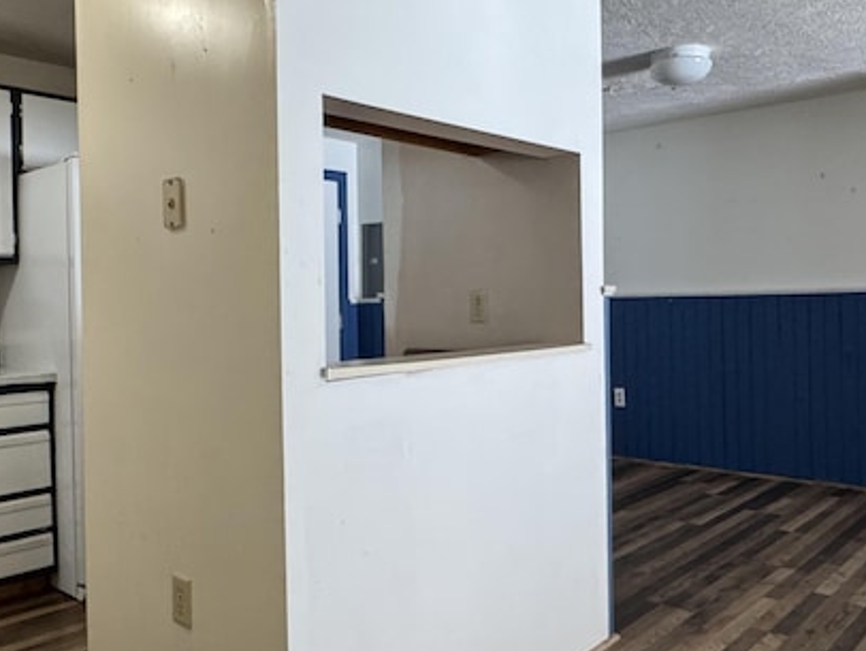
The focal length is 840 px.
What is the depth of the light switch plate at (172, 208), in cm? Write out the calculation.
Edge pixels: (172, 176), (174, 232)
Physical size: about 12.8 cm
Apparent size = sqrt((174 - 172)^2 + (232 - 176)^2) = 56 px
Distance = focal length * physical size / apparent size = 840 * 12.8 / 56 = 192.0 cm
